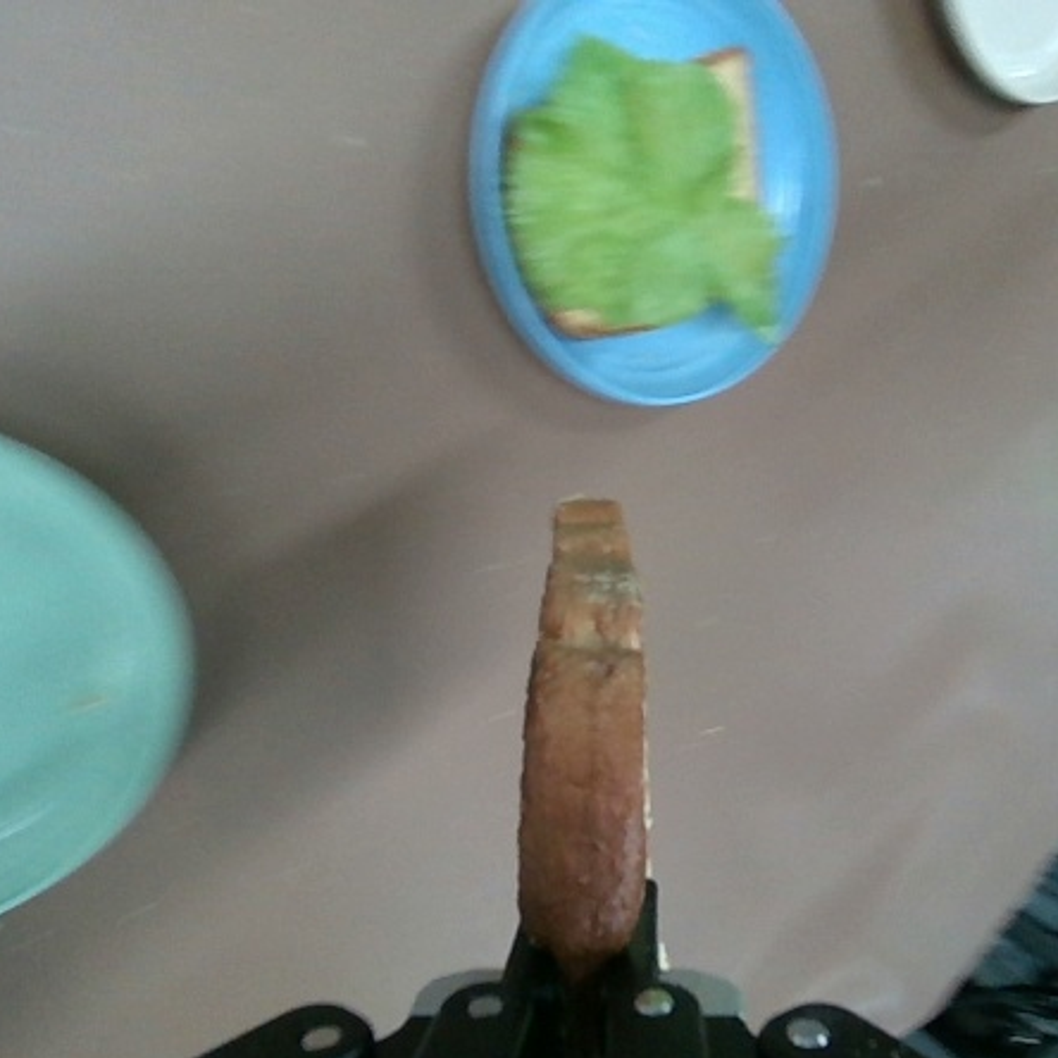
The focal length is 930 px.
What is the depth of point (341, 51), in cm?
36.9
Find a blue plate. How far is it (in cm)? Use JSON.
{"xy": [34, 632], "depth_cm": 36.0}
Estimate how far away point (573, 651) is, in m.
0.140
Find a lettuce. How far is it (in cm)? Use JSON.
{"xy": [632, 232], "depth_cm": 42.5}
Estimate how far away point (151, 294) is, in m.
0.355
